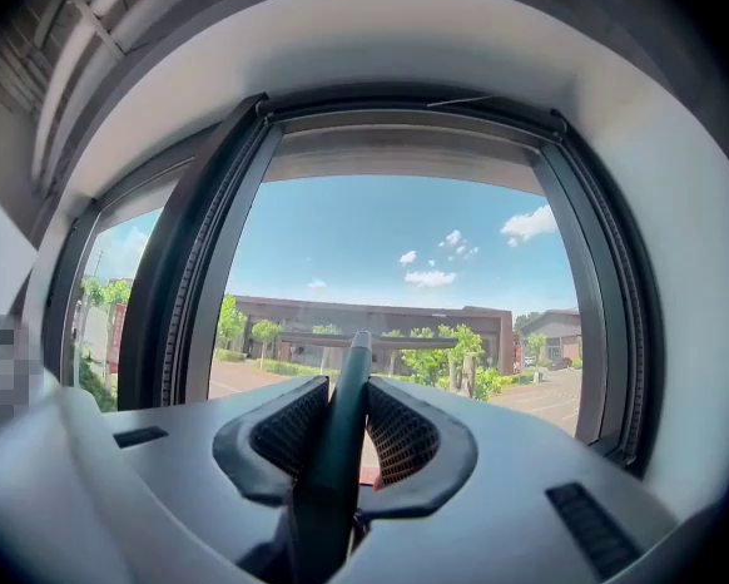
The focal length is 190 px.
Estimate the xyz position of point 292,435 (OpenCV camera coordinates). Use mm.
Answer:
(-31, 64, 70)

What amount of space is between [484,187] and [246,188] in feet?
1.756

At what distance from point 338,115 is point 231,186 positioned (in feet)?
0.984

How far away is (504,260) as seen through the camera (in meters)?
0.347

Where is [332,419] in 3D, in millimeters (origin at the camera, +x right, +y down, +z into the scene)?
(-16, 67, 89)

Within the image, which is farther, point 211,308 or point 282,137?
point 282,137

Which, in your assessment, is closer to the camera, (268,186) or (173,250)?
(173,250)

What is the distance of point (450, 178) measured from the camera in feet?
1.243

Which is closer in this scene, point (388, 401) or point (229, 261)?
point (388, 401)

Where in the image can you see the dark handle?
[348,386]

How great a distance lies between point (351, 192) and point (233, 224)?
253 millimetres

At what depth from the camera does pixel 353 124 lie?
15.34 inches

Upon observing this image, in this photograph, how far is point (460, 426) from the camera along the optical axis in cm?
5.8

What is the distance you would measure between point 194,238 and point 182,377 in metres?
0.230

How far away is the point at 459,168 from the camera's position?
15.13 inches

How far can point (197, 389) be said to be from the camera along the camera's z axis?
0.233 m

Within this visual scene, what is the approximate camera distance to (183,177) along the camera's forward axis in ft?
0.828

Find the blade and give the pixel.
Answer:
(377, 338)

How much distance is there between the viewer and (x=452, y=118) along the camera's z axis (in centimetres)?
32.9
